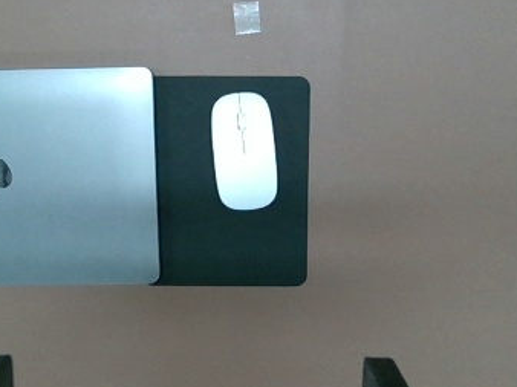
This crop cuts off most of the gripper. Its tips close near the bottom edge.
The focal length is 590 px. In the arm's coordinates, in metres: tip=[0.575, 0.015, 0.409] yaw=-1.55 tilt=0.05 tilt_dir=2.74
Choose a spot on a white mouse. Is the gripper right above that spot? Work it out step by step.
White mouse: pixel (243, 149)
Spot straight below the gripper: (225, 154)
Error right in the image ≈ 0.018 m
Error up in the image ≈ 0.005 m
Image right, in the arm's axes = (cos(yaw), sin(yaw)) = (cos(-1.55), sin(-1.55)) = (0.021, -1.000)
Image up, in the arm's axes = (-sin(yaw), cos(yaw)) = (1.000, 0.021)
Move = error right × image right + error up × image up = 0.018 × (0.021, -1.000) + 0.005 × (1.000, 0.021) = (0.005, -0.018) m
Target = tip + move = (0.575, 0.015) + (0.005, -0.018) = (0.580, -0.003) m
Distance to move = √(0.005² + (-0.018)²) = 0.019 m
Lined up (within 0.02 m)? 0.019 < 0.02, so yes
